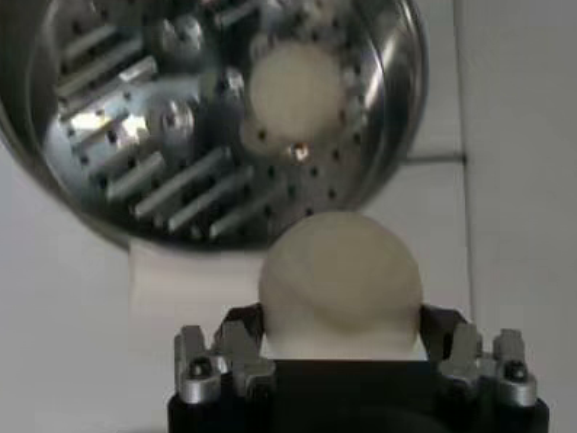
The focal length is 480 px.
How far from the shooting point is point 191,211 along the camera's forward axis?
36.6cm

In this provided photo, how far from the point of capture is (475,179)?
557 millimetres

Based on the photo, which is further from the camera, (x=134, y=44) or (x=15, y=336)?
(x=15, y=336)

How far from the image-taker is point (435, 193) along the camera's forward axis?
0.562 metres

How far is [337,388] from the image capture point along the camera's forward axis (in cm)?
15.5

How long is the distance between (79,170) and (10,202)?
0.177 metres

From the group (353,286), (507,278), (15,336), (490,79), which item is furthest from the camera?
(490,79)

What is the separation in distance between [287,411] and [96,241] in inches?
15.54

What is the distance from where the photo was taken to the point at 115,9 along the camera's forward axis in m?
0.387

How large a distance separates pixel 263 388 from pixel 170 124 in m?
0.269

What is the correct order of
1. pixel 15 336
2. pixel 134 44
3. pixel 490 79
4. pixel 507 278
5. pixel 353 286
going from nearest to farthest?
pixel 353 286, pixel 134 44, pixel 15 336, pixel 507 278, pixel 490 79

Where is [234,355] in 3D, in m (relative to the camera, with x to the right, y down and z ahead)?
(-0.018, 0.048, 0.167)

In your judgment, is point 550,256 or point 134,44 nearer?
point 134,44

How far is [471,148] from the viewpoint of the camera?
56.5 cm

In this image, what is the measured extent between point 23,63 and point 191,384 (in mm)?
303

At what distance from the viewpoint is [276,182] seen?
38.1 centimetres

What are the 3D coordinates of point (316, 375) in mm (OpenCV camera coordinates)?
(10, 54, 163)

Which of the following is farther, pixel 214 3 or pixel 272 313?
pixel 214 3

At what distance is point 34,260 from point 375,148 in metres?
0.346

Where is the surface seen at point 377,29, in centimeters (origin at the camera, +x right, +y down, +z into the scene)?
(7.1, -14.8, 36.9)

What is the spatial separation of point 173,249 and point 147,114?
0.134m

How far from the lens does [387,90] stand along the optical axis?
374mm

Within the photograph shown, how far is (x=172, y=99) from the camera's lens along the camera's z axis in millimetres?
380
